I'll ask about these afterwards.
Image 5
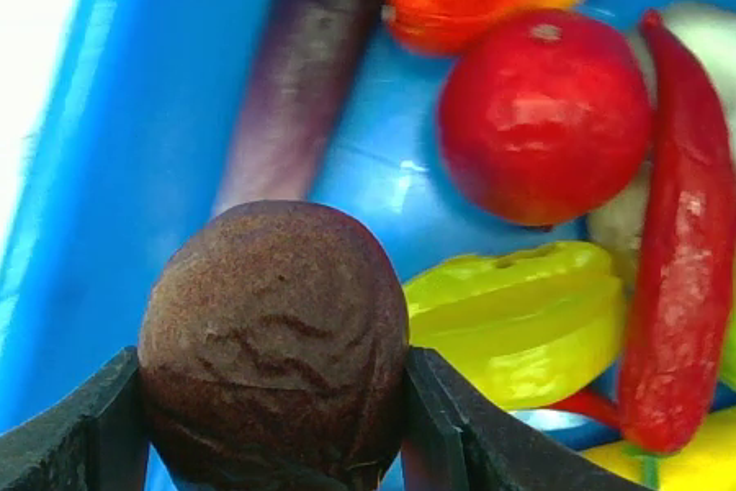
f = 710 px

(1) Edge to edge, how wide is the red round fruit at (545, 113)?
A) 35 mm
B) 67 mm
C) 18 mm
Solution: B
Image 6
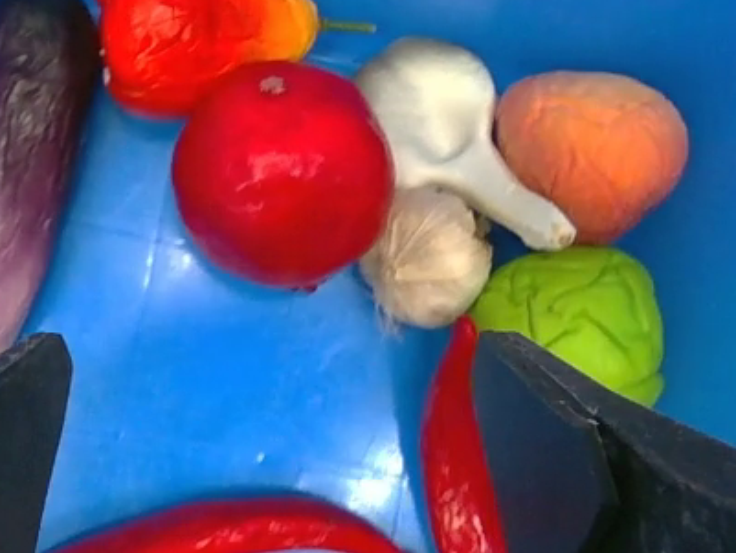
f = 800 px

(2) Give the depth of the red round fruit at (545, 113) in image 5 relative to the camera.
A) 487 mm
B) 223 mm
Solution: B
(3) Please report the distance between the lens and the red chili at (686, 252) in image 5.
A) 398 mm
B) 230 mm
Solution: B
